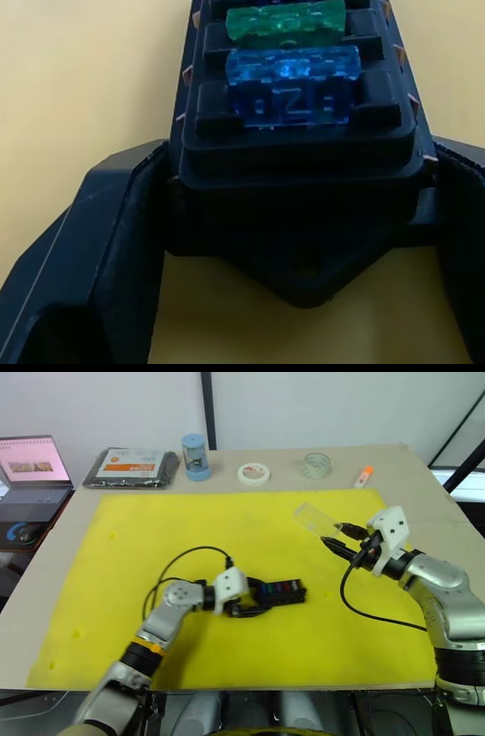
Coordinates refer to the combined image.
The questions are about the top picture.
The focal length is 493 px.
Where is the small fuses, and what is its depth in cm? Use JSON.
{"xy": [286, 16], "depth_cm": 9.6}
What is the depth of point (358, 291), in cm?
8.9
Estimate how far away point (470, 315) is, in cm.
7.3
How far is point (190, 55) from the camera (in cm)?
11.9
